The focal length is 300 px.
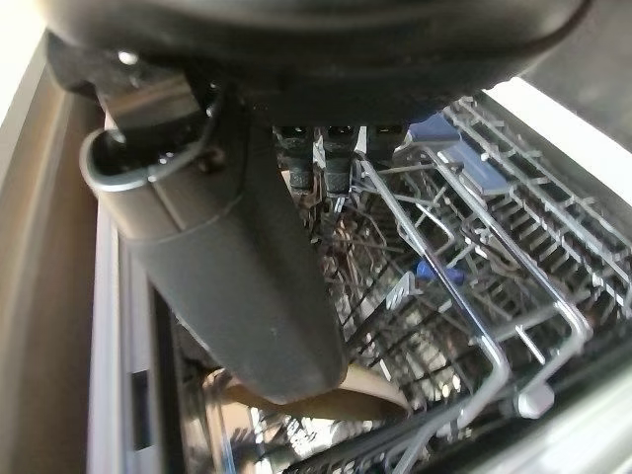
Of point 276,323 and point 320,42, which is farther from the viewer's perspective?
point 276,323

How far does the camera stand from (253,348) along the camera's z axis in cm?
7.4

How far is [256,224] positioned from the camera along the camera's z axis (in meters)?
0.05

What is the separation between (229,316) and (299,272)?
18 millimetres

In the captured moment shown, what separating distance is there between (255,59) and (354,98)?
21 mm

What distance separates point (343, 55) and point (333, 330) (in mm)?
68

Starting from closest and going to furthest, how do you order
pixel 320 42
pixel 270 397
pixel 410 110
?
1. pixel 320 42
2. pixel 410 110
3. pixel 270 397

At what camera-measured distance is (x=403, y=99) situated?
62 mm

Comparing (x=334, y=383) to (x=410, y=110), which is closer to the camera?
(x=410, y=110)

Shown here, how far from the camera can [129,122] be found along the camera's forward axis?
0.05 metres

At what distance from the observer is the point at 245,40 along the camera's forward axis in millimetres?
44

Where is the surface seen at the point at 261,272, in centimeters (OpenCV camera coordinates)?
(-1.1, 0.5, 5.9)

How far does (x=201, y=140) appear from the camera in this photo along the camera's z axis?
0.05m

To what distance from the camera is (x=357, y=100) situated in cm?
6.1

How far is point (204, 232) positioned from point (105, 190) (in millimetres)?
18

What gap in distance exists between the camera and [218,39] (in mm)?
43

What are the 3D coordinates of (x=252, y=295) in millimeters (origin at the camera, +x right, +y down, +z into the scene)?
(-13, 10, 62)
